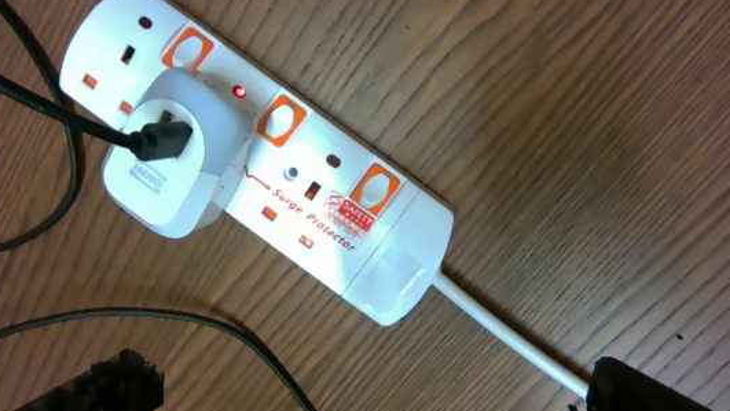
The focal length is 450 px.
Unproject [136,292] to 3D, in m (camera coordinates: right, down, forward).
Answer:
(-0.135, 0.051, 0.265)

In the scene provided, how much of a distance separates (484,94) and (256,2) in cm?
12.2

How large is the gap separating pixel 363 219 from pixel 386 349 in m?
0.085

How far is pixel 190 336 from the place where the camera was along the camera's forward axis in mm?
265

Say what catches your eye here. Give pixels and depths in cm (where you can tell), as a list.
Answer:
- white adapter [164,176]: 18.3 cm
- thick white cord [502,330]
- small red light [239,92]
- socket [255,149]: 21.0 cm

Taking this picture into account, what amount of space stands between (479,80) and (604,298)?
0.128 meters

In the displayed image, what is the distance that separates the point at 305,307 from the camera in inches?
9.85

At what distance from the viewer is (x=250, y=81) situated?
210 mm

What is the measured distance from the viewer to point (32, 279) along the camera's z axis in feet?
0.902

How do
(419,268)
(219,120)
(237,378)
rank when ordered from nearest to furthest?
(219,120) → (419,268) → (237,378)

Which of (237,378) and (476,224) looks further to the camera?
(237,378)

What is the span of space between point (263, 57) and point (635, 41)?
17.7cm

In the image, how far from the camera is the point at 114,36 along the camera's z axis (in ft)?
0.696

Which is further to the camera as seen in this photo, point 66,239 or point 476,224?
point 66,239

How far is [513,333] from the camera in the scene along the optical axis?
0.219m

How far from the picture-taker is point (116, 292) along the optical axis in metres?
0.267

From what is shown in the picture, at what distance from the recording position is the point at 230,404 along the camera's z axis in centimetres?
26.9

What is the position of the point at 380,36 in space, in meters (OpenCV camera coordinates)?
(0.008, -0.082, 0.218)
